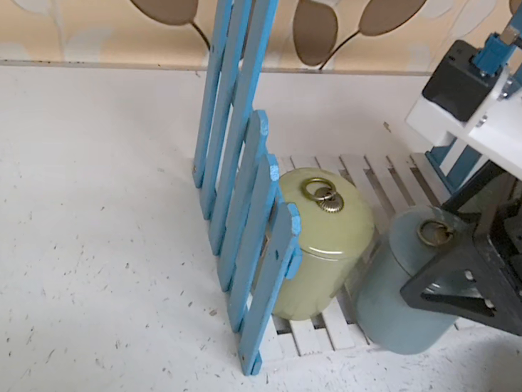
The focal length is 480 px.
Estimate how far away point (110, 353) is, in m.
0.35
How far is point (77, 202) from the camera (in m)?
0.43
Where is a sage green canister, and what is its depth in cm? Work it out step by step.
Location: (335, 214)
Endpoints: (322, 310), (328, 171)
Size in the image = sqrt((328 - 322)^2 + (310 - 171)^2) = 139 px
Actual size: about 10.3 cm
Distance = focal length * actual size / size in the image = 480 * 10.3 / 139 = 35.6 cm
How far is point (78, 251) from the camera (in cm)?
39.8
